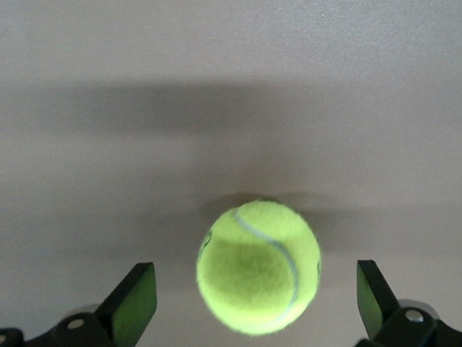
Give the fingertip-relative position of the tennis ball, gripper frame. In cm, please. right: 0.1 centimeters, up: 0.3 centimeters, back: 0.2 centimeters
